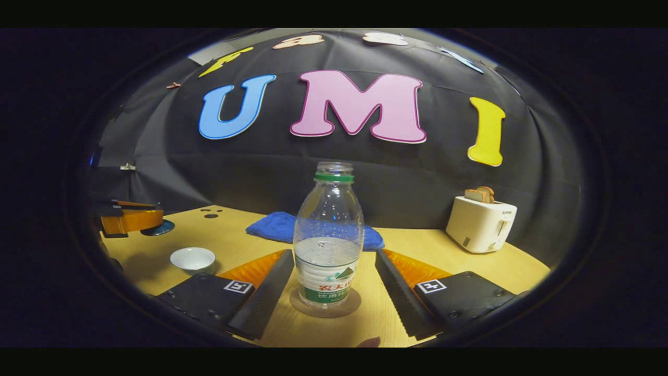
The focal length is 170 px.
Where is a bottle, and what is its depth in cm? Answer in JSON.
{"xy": [327, 244], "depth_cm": 16.1}
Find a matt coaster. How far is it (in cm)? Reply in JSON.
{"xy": [340, 311], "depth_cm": 18.9}
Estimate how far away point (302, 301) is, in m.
0.198
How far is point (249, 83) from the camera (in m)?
0.460
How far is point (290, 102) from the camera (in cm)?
48.7
